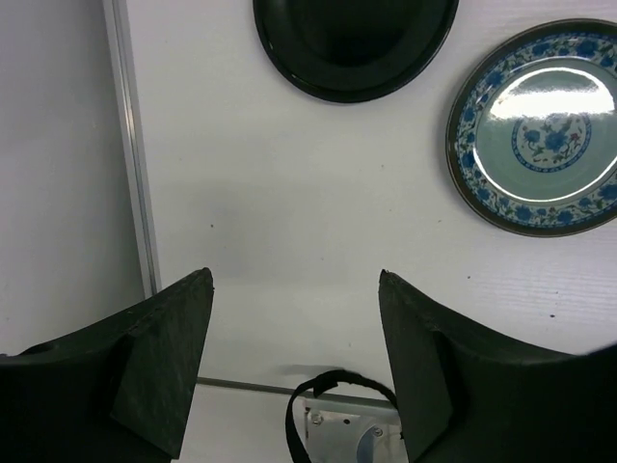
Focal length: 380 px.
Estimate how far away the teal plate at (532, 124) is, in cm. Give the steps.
Real span ≈ 14.7 cm
Edges: (532, 29), (532, 234)
Span in pixels = 234 − 29 = 205 px
Distance = focal length × real span ÷ span in pixels = 380 × 14.7 ÷ 205 = 27.2 cm
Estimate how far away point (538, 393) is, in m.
0.049
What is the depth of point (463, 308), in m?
0.328
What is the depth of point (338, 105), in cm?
30.7
